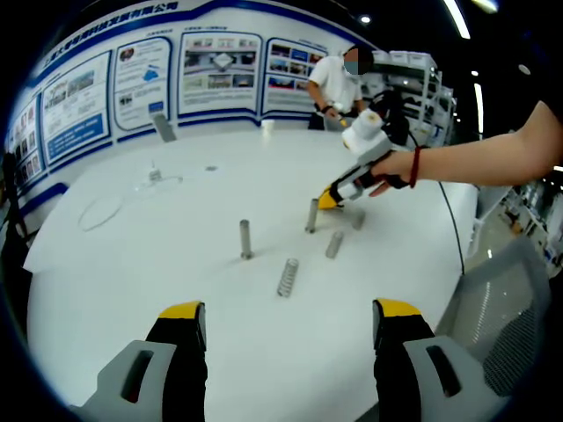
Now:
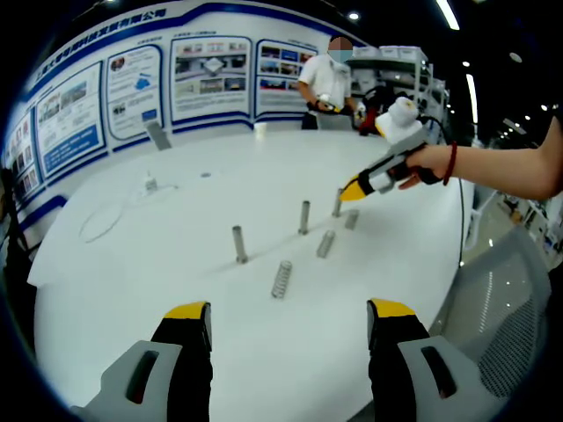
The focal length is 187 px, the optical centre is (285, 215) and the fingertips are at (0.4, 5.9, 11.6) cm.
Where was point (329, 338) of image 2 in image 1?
[334, 339]
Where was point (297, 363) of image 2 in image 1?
[300, 364]
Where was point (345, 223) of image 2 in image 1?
[352, 224]
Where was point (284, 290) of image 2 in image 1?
[290, 289]
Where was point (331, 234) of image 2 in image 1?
[339, 234]
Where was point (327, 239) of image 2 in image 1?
[336, 239]
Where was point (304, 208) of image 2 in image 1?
[313, 206]
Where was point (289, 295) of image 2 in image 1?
[295, 294]
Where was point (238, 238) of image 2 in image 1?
[245, 233]
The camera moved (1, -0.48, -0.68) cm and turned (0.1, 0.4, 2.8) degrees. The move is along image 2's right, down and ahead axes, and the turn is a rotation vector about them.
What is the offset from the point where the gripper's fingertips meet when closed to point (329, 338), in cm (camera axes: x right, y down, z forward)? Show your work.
In image 1: (334, 339)
Lens distortion: too large to triangulate
Estimated depth ~ 16.3 cm
Right of the camera ~ 4.6 cm
Down from the camera ~ 13.1 cm
Offset = (right, down, depth) - fingertips = (4.6, 13.1, 16.3) - (0.4, 5.9, 11.6) = (4.2, 7.2, 4.7) cm
Between the fingers? no
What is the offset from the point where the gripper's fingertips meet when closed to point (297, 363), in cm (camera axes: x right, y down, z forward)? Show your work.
In image 1: (300, 364)
Lens distortion: too large to triangulate
Estimated depth ~ 14.1 cm
Right of the camera ~ 1.2 cm
Down from the camera ~ 14.6 cm
Offset = (right, down, depth) - fingertips = (1.2, 14.6, 14.1) - (0.4, 5.9, 11.6) = (0.8, 8.7, 2.5) cm
Between the fingers? no
